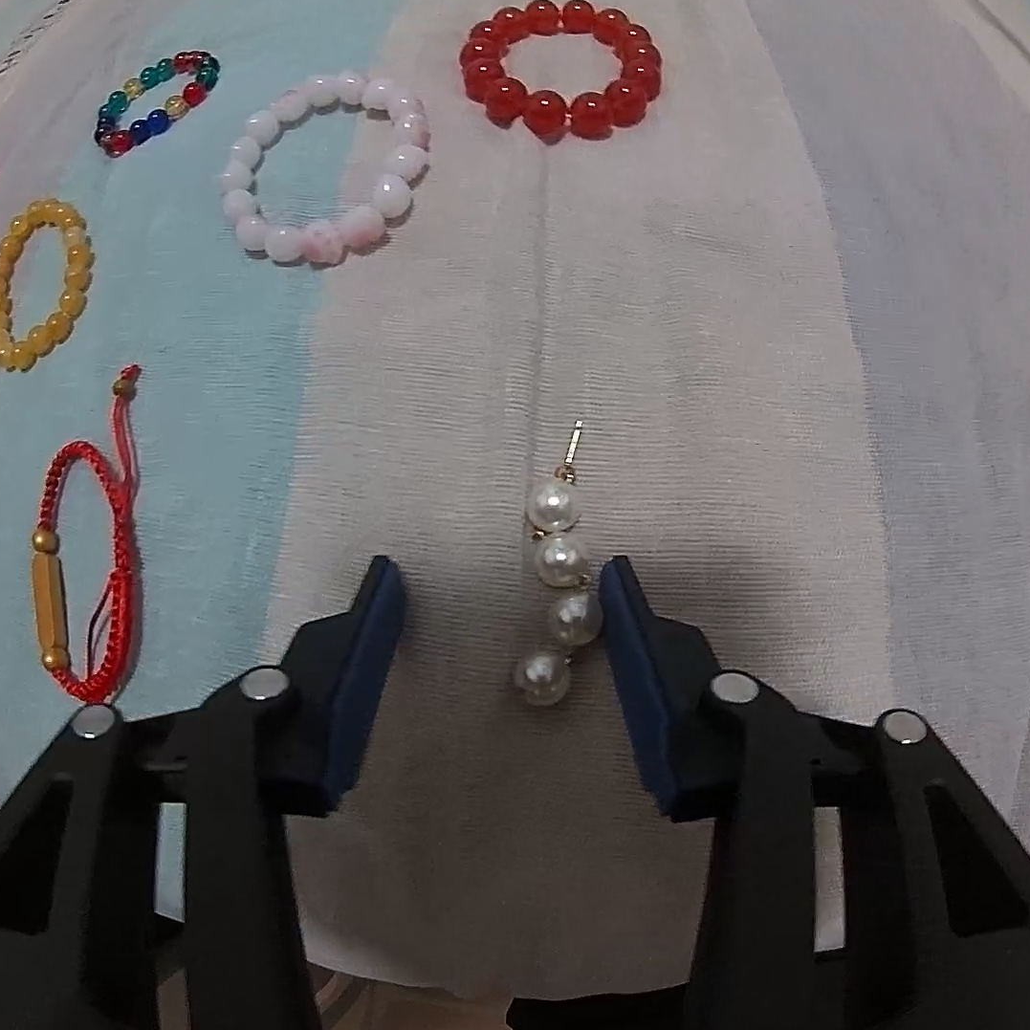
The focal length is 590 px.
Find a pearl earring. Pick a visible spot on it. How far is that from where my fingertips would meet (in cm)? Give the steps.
Where the fingertips would meet: pixel (511, 591), depth ≈ 12.9 cm
Pearl earring: pixel (562, 563), depth ≈ 11.9 cm
Forward = object depth - fingertip depth = 11.9 - 12.9 = -1.0 cm
Right of the fingertips ≈ 1.0 cm
Down from the fingertips ≈ -0.9 cm
Total distance = √(forward² + right² + down²) = √((-1.0)² + 1.0² + (-0.9)²) = 1.7 cm
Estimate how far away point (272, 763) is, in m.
0.065
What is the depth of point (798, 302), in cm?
13.7
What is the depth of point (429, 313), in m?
0.145
